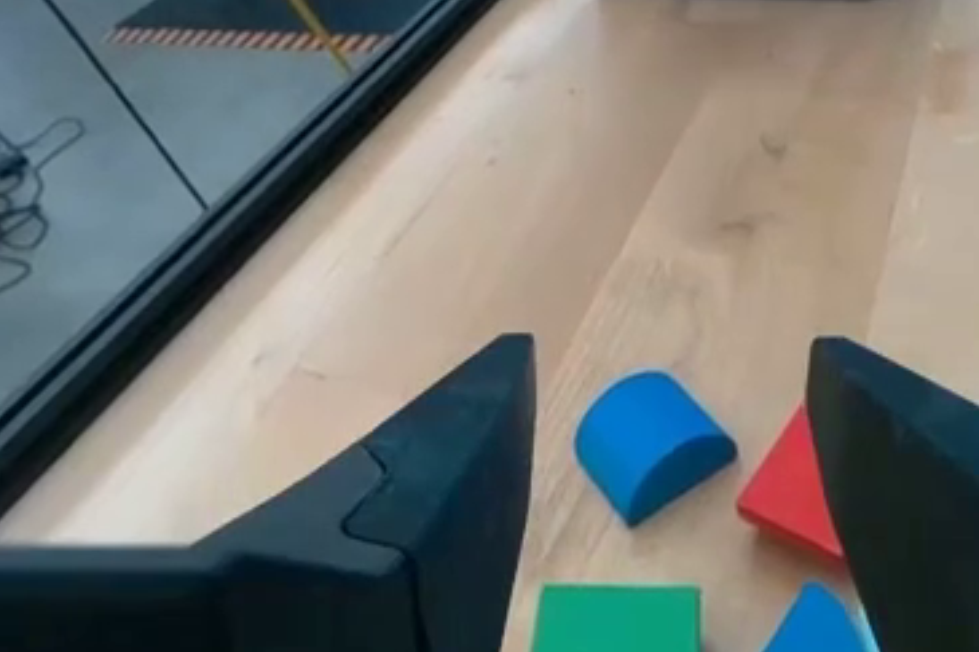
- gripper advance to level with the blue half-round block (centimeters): 10.5
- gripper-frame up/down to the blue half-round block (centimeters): down 7.8
